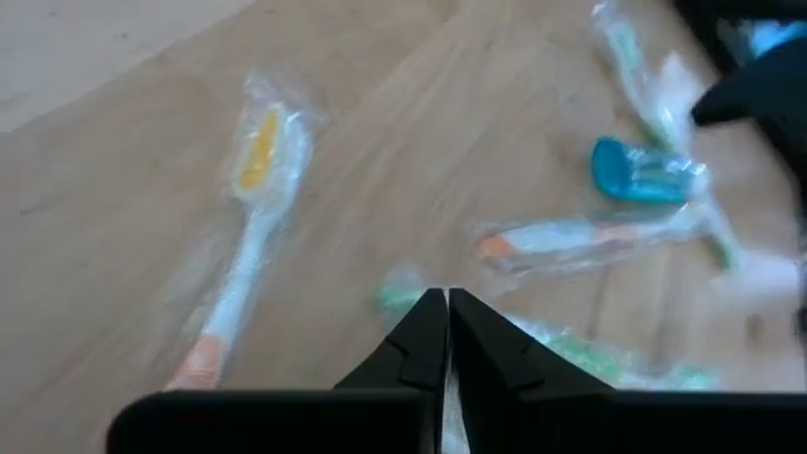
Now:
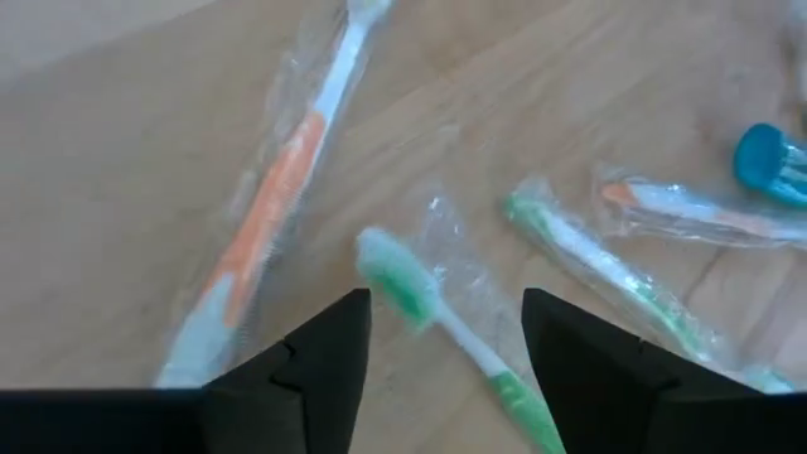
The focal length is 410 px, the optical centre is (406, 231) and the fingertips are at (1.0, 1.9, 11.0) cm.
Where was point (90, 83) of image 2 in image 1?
out of view
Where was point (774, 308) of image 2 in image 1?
[672, 298]
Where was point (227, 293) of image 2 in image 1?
out of view
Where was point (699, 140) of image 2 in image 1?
[556, 163]
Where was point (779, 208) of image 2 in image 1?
[644, 208]
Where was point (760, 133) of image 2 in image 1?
[606, 146]
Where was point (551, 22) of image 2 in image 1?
[377, 98]
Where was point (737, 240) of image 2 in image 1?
[617, 253]
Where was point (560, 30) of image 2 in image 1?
[389, 104]
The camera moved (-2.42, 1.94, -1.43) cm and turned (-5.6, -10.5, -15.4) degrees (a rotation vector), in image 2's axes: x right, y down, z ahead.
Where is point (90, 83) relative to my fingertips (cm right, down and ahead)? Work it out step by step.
Match in image 1: out of view, so can't triangulate
Depth by eye ≈ 9.4 cm
Right of the camera = (x − centre x) × depth / focal length = (90 − 406) × 9.4 / 410 = -7.2 cm
Down from the camera = (y − centre y) × depth / focal length = (83 − 231) × 9.4 / 410 = -3.4 cm
Offset = (right, down, depth) − fingertips = (-7.2, -3.4, 9.4) − (1.0, 1.9, 11.0) = (-8.2, -5.3, -1.6) cm
Between the fingers? no
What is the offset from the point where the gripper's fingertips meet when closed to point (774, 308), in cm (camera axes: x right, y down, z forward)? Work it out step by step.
Match in image 1: (672, 298)
Lens distortion: small
Without the rotation = (672, 298) rotated by (5.6, 10.5, 15.4) degrees = (759, 352)
Shift in y = 352 − 308 = 44 px
Pixels from centre = 352 − 231 = 121 px
Depth = (focal length × move down − pixels from centre × move ahead) / shift = (410 × 1.94 − 121 × (-1.43)) / 44 = (795.4 − (-173.03)) / 44 = 968.43 / 44 = 22.0 cm
Right of the camera ≈ 20.0 cm
Down from the camera ≈ 4.2 cm
Offset = (right, down, depth) − fingertips = (20.0, 4.2, 22.0) − (1.0, 1.9, 11.0) = (19.0, 2.3, 11.0) cm
Between the fingers? no
